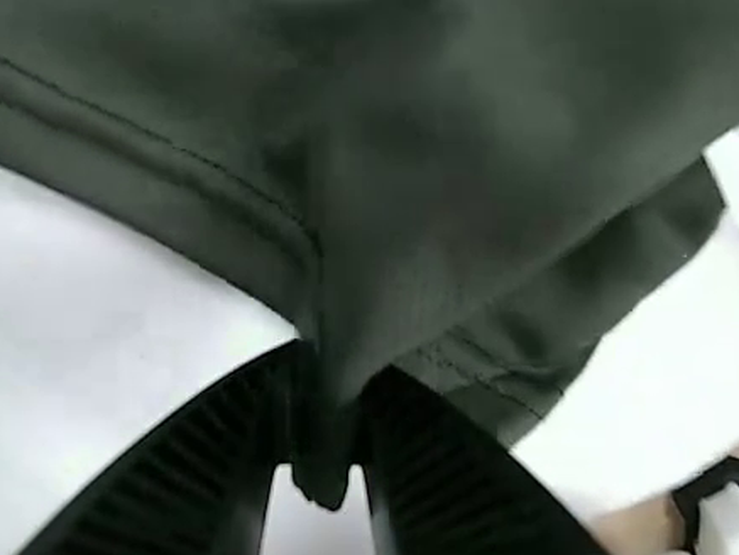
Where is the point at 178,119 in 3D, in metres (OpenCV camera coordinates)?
(-0.039, -0.032, 0.155)

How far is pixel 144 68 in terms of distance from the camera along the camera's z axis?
0.151 m

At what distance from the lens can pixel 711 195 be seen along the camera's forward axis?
0.164 metres

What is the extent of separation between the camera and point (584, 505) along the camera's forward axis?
0.203m

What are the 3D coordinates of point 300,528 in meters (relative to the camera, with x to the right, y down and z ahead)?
(-0.019, 0.067, 0.206)

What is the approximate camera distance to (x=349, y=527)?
8.10 inches

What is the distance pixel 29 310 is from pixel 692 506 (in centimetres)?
17.5

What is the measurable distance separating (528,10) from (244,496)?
0.334ft

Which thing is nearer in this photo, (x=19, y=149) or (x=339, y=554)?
(x=19, y=149)

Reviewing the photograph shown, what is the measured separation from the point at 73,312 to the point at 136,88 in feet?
0.187

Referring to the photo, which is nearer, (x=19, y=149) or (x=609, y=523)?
(x=19, y=149)

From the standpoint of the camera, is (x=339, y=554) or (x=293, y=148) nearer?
(x=293, y=148)

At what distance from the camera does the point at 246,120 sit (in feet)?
0.512

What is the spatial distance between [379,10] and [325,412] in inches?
3.02

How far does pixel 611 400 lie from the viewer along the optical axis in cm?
18.9

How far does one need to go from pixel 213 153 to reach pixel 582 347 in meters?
0.094

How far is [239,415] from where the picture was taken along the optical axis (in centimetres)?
11.3

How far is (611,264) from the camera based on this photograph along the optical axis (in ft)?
0.546

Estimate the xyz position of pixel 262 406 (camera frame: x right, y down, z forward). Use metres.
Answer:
(-0.016, 0.020, 0.116)

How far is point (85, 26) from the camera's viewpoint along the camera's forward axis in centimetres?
14.7

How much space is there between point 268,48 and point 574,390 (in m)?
0.107
